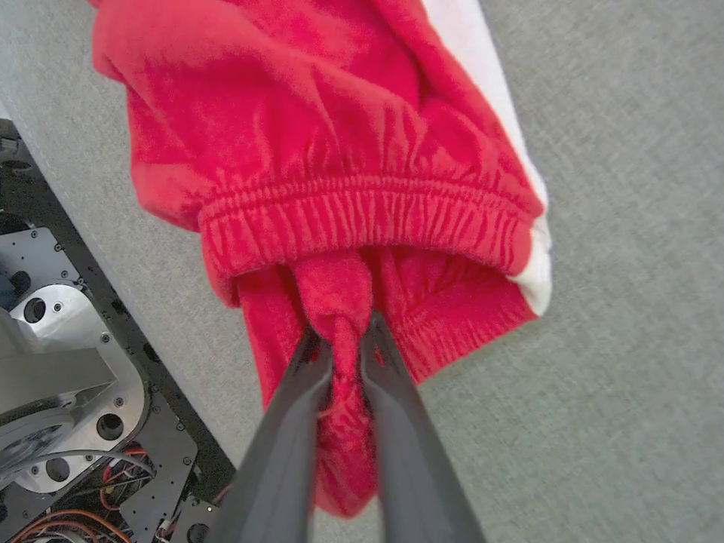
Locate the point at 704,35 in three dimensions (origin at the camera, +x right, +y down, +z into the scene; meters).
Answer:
(0.120, -0.083, 0.128)

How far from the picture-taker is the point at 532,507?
5.22 inches

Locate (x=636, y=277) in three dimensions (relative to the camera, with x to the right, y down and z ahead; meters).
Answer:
(0.093, 0.002, 0.128)

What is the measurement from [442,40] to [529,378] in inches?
4.54

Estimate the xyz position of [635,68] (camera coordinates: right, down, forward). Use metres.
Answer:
(0.094, -0.070, 0.129)

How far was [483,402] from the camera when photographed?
134 millimetres

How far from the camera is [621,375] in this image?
0.421 feet

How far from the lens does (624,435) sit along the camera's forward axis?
0.421 ft

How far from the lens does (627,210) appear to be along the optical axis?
0.421 feet

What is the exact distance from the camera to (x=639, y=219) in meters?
0.128

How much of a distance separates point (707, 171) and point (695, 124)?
1.7 cm

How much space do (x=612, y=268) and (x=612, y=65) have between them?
0.070 m

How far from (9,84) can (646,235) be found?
285 mm

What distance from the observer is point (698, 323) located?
0.126 metres

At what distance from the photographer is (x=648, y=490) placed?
12.7 centimetres

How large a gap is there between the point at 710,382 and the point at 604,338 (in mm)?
38

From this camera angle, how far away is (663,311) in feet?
0.417

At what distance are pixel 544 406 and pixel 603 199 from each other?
7.4 cm
